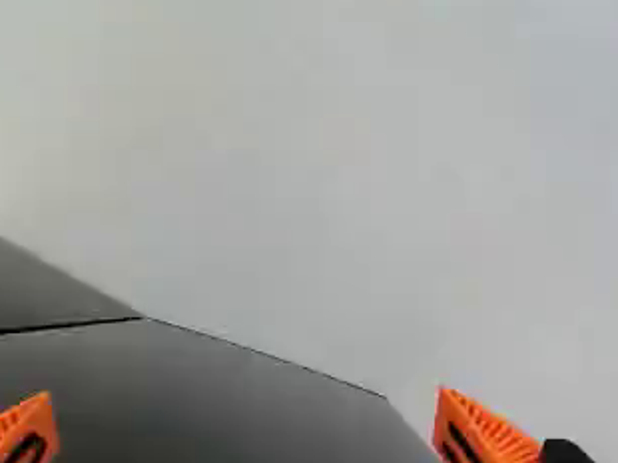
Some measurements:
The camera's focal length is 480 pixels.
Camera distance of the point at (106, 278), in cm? The point at (106, 278) sits about 87 cm away.
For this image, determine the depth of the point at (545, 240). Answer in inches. 36 in from the camera.
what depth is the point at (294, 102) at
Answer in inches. Approximately 36 in.
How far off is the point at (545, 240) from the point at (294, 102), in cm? Estimated: 51 cm.
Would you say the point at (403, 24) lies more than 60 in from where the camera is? no
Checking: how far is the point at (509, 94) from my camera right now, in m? 0.95 m, roughly.
